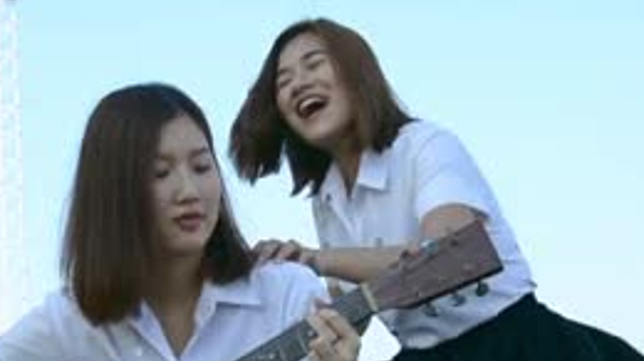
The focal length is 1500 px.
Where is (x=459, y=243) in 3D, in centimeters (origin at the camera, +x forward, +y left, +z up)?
(286, -26, -12)

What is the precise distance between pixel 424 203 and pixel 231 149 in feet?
1.97

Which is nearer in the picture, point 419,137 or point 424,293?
point 424,293

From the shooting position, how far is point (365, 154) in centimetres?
359

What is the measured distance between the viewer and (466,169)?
3444mm

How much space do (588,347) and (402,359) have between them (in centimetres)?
42

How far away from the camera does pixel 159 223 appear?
118 inches

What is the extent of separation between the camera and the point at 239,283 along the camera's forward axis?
307cm

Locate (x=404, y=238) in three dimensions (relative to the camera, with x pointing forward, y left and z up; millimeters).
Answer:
(3523, -193, -136)

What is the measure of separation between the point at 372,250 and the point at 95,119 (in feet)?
2.27

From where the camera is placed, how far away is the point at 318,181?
379 cm

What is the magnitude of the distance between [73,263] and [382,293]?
2.20 feet

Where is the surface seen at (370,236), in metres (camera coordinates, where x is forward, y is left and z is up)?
(3.59, -0.11, -0.13)

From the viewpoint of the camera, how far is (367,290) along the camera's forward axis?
2836 mm

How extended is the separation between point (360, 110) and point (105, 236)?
812mm

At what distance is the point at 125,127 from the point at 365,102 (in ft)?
2.40

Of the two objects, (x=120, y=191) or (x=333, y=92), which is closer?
(x=120, y=191)

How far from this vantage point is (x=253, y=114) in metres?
3.71

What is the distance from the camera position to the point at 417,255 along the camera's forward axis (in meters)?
2.85

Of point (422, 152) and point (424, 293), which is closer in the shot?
point (424, 293)

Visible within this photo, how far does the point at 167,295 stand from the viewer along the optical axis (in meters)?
3.11
